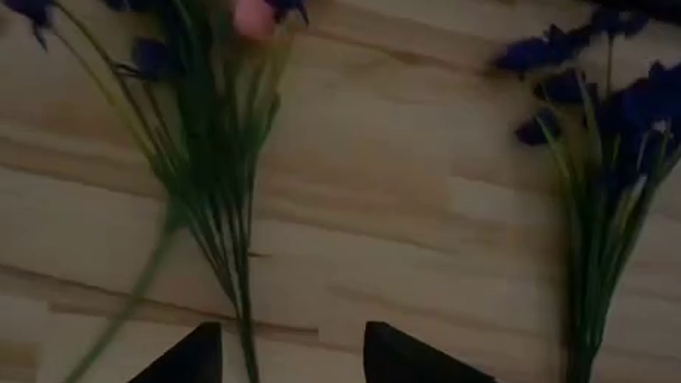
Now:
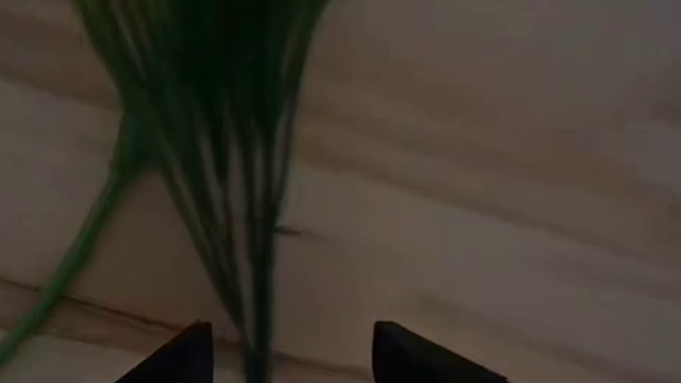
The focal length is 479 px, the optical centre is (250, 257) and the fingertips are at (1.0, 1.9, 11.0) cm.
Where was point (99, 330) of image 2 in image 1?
[162, 316]
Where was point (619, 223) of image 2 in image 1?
[452, 237]
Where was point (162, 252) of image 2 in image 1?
[192, 271]
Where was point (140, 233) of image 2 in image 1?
[180, 261]
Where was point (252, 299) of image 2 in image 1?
[240, 293]
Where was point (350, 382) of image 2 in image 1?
[305, 337]
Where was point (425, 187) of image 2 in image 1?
[332, 225]
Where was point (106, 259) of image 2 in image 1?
[162, 277]
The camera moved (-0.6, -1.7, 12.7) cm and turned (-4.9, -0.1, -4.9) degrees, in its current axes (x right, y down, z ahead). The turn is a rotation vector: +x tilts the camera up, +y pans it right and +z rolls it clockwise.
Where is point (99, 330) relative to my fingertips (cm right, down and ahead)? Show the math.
In image 1: (162, 316)
Lens distortion: small
With the camera's turn undone = (162, 316) rotated by (4.9, 0.1, 4.9) degrees = (160, 267)
Disparity in y = 267 - 330 = -63 px
Pixels from centre = 267 - 257 = 10 px
Depth = (focal length × move down - pixels from centre × move ahead) / disparity = (479 × (-1.7) - 10 × 12.7) / (-63) = (-814.3 - 127) / (-63) = -941.3 / (-63) = 14.9 cm
Right of the camera = (x - centre x) × depth / focal length = (99 - 250) × 14.9 / 479 = -4.7 cm
Down from the camera = (y - centre y) × depth / focal length = (330 - 257) × 14.9 / 479 = 2.3 cm
From the fingertips = (right, down, depth) - fingertips = (-4.7, 2.3, 14.9) - (1.0, 1.9, 11.0) = (-5.7, 0.4, 3.9) cm
Is that point where the fingertips would close? no
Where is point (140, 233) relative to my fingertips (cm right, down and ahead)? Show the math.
In image 1: (180, 261)
Lens distortion: small
With the camera's turn undone = (180, 261) rotated by (4.9, 0.1, 4.9) degrees = (182, 214)
Disparity in x = 182 - 140 = 42 px
Pixels from centre = 182 - 250 = -68 px
Depth = (focal length × move right - pixels from centre × move ahead) / disparity = (479 × (-0.6) - (-68) × 12.7) / 42 = (-287.4 - (-863.6)) / 42 = 576.2 / 42 = 13.7 cm
Right of the camera = (x - centre x) × depth / focal length = (140 - 250) × 13.7 / 479 = -3.1 cm
Down from the camera = (y - centre y) × depth / focal length = (233 - 257) × 13.7 / 479 = -0.7 cm
From the fingertips = (right, down, depth) - fingertips = (-3.1, -0.7, 13.7) - (1.0, 1.9, 11.0) = (-4.1, -2.6, 2.7) cm
Is that point where the fingertips would close? no
